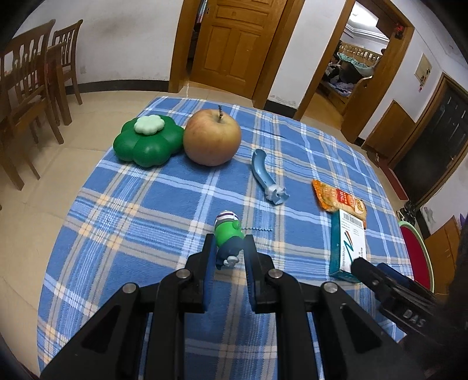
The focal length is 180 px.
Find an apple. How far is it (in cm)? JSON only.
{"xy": [212, 134], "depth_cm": 17.9}
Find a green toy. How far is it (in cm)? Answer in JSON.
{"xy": [150, 150], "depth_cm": 18.1}
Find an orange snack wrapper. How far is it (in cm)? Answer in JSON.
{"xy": [332, 198], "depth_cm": 21.5}
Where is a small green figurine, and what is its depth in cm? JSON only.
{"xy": [228, 234], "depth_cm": 12.0}
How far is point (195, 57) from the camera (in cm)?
156.8
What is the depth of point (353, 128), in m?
1.853
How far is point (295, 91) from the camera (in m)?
1.517
